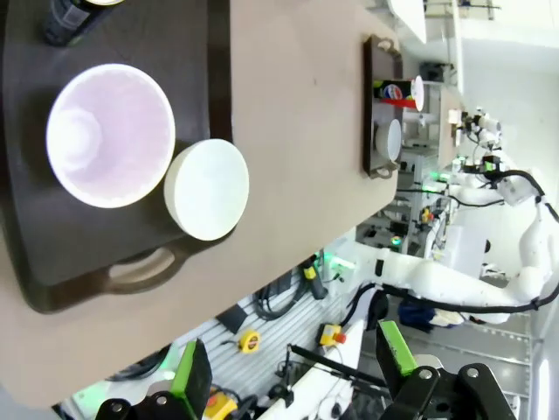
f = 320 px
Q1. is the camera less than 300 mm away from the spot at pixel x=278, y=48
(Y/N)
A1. N

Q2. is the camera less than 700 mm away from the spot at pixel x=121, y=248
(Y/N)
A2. Y

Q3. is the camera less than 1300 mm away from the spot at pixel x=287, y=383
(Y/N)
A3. Y

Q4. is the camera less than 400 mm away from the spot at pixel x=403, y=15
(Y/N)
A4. N

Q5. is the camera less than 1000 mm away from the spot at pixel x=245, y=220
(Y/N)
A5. Y

